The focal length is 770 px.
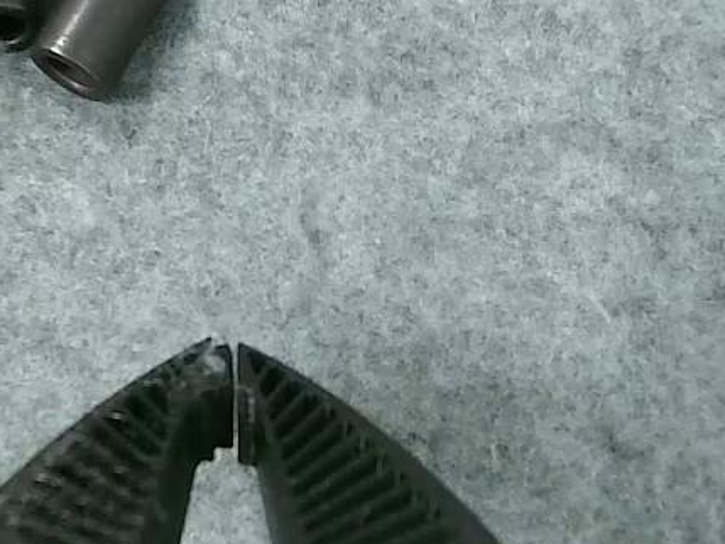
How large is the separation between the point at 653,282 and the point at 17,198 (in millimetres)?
127

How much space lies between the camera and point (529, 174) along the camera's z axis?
0.159 meters

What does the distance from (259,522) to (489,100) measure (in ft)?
0.312

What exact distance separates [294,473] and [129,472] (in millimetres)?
22

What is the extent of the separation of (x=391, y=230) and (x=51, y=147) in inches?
2.76

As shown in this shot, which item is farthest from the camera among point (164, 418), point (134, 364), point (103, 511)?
point (134, 364)

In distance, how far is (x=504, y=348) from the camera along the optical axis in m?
0.151

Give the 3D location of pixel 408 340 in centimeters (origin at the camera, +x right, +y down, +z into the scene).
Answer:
(0.9, 1.3, 14.9)

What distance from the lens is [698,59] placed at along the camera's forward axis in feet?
0.558

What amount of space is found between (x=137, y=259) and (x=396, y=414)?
5.8 cm

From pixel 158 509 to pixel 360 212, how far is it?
7.7 centimetres

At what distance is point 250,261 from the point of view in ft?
0.489

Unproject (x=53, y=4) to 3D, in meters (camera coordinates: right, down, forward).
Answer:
(-0.064, -0.055, 0.152)

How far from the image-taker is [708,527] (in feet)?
0.491

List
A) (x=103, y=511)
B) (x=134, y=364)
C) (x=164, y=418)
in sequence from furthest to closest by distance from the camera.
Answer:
(x=134, y=364) > (x=164, y=418) > (x=103, y=511)

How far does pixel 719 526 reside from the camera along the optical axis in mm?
150

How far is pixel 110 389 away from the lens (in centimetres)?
14.1

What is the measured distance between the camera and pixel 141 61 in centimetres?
15.4

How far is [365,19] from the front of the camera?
16.2 centimetres

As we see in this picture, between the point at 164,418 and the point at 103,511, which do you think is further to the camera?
the point at 164,418

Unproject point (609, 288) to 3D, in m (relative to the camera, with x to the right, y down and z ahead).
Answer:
(0.048, 0.003, 0.157)

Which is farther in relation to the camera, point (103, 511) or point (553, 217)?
point (553, 217)

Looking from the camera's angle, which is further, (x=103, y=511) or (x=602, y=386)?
(x=602, y=386)
